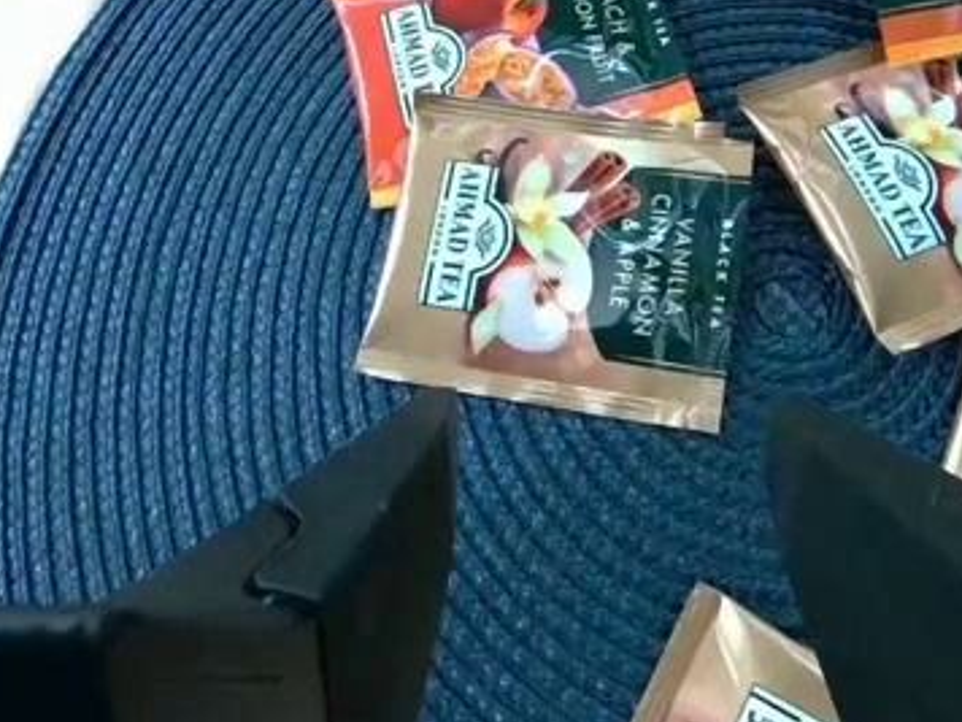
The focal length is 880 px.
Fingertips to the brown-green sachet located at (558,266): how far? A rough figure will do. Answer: 3 inches.
